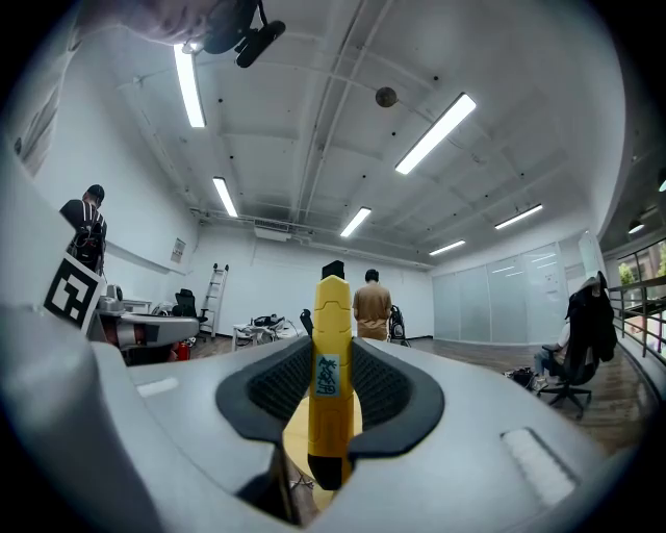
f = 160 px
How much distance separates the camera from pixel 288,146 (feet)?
6.1 feet
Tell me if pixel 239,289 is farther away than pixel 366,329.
yes
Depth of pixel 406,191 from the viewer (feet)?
8.2 feet
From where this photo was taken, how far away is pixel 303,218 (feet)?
11.2 feet
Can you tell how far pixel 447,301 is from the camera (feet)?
12.6 feet
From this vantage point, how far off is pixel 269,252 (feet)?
12.5 feet
